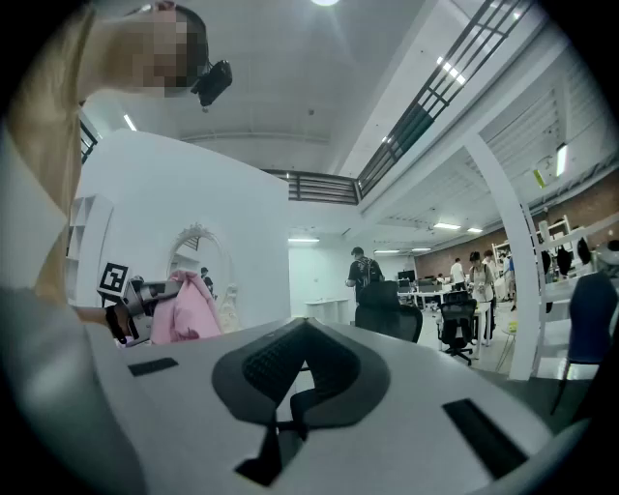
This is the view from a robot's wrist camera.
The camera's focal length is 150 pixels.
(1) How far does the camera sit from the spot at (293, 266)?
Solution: Approximately 3.86 meters
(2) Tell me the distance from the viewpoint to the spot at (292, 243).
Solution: Approximately 4.01 meters
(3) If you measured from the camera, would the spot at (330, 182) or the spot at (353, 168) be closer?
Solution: The spot at (330, 182)
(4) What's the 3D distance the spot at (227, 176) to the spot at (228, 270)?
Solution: Approximately 0.86 meters
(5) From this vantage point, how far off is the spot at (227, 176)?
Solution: Approximately 1.17 meters
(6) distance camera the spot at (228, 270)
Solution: Approximately 0.96 meters
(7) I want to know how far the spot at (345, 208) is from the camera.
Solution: Approximately 3.16 meters
